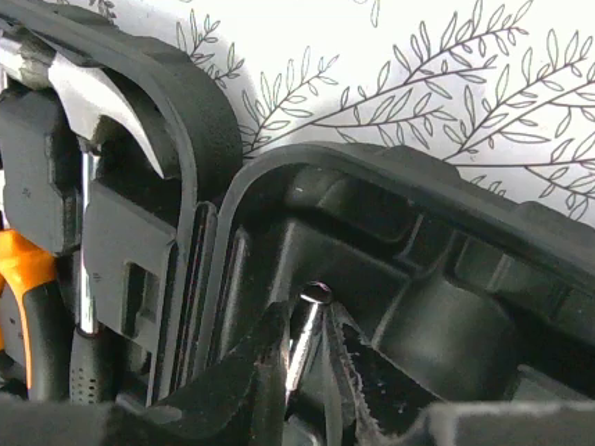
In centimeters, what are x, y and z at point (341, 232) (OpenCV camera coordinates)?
(1.1, 0.2, 13.9)

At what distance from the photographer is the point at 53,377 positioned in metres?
0.23

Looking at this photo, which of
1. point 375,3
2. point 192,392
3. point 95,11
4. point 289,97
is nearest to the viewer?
point 192,392

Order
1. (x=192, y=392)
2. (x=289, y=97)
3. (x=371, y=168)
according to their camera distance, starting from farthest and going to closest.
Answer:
(x=289, y=97) > (x=371, y=168) > (x=192, y=392)

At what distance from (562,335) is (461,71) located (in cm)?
6.3

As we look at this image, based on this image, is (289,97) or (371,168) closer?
(371,168)

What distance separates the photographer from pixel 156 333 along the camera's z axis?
0.18 metres

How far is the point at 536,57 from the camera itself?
11.6cm

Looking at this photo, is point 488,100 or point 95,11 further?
point 95,11

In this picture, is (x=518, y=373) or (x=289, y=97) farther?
(x=289, y=97)

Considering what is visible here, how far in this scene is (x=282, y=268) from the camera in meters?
0.15

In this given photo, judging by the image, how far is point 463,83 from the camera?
125 millimetres

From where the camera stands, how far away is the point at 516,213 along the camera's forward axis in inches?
3.99

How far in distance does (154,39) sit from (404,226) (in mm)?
92

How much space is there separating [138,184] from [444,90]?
9.5cm

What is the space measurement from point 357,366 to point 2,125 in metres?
0.15

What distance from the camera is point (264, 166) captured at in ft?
0.40

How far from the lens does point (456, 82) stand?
4.97 inches

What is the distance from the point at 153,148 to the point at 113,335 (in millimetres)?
94

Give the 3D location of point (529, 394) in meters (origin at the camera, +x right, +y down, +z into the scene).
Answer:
(0.051, 0.038, 0.117)

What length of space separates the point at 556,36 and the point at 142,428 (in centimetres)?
11.4

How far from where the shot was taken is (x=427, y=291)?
13.0cm

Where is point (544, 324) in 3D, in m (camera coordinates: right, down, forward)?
(0.054, 0.022, 0.117)
